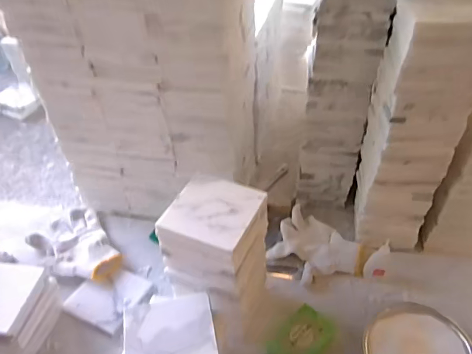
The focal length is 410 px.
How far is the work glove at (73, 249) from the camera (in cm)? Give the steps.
Endpoints: (63, 212), (107, 280)
True size ≈ 14.1 cm
Size in pixels = √((107 - 63)² + (280 - 212)²) = 81 px
Distance = focal length × true size / size in pixels = 410 × 14.1 / 81 = 71.4 cm
